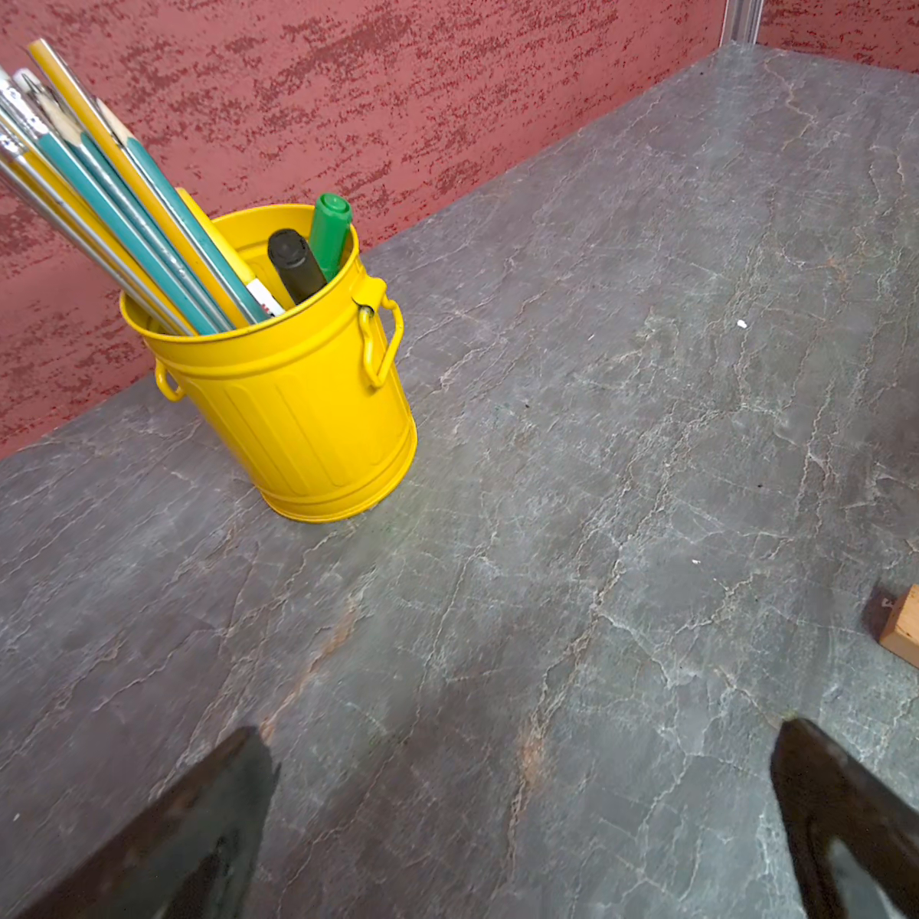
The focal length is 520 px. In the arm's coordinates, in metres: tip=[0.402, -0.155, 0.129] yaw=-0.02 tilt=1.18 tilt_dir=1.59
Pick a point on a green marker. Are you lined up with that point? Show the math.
Green marker: pixel (331, 208)
Going straight down, the gripper lands at: (557, 834)
Gap right in the picture ~ -0.077 m
Gap up in the picture ~ 0.186 m
Picture right, in the arm's axes = (cos(yaw), sin(yaw)) = (cos(-0.02), sin(-0.02)) = (1.000, -0.020)
Picture up, in the arm's axes = (-sin(yaw), cos(yaw)) = (0.020, 1.000)
Move = gap right * picture right + gap up * picture up = -0.077 * (1.000, -0.020) + 0.186 * (0.020, 1.000) = (-0.073, 0.188) m
Target = tip + move = (0.402, -0.155) + (-0.073, 0.188) = (0.329, 0.033) m
Distance to move = sqrt((-0.073)**2 + 0.188**2) = 0.202 m
Lined up (within 0.02 m)? 0.202 >= 0.02, so no
